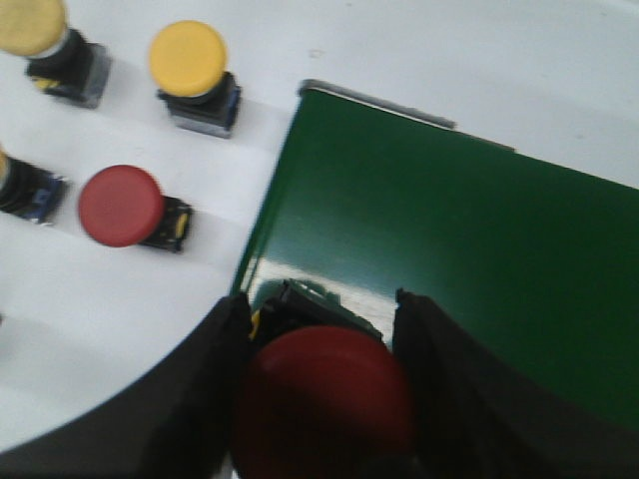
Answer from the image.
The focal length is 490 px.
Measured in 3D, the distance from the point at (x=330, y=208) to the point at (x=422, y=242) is 4.7 centimeters.
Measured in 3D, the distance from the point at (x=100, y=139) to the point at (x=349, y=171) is 16.7 centimeters.
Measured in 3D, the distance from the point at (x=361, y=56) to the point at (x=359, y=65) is 0.6 centimeters.
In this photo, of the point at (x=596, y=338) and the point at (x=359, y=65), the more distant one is the point at (x=359, y=65).
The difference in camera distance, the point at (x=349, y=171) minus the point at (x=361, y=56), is -8.5 centimeters.
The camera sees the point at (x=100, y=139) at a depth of 30.6 centimeters.
